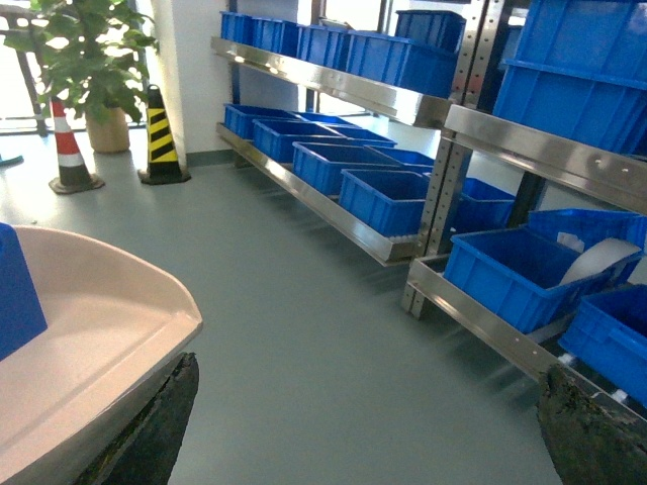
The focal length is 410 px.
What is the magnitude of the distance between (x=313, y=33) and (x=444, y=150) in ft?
2.793

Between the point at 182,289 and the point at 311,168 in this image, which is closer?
the point at 182,289

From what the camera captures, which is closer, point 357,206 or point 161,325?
point 161,325

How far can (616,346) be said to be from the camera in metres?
1.071

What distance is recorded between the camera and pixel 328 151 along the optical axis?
87.50 inches

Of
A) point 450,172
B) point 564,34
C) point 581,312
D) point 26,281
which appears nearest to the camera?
point 26,281

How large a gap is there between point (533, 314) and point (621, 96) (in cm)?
59.6

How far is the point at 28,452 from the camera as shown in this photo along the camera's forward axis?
195 mm

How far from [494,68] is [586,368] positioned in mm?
935

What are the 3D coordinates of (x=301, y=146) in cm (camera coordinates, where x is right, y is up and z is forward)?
(-15.5, 55.5, 214.7)

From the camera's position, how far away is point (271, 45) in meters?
2.079

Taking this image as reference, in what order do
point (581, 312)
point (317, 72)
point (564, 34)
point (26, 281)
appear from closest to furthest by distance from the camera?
point (26, 281) → point (564, 34) → point (581, 312) → point (317, 72)

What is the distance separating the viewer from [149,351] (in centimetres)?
25.8

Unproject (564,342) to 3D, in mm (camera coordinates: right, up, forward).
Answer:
(689, -271, 1188)

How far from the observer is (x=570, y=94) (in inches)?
38.05

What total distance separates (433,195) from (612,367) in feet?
2.530

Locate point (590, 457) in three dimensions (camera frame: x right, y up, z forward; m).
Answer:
(0.052, -0.041, 0.080)

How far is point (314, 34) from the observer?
1773mm

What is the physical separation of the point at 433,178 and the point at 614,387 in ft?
2.769

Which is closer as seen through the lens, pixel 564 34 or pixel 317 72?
pixel 564 34

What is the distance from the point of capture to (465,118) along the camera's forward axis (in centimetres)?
119.0

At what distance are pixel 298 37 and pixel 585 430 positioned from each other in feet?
7.232

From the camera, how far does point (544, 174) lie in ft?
3.330
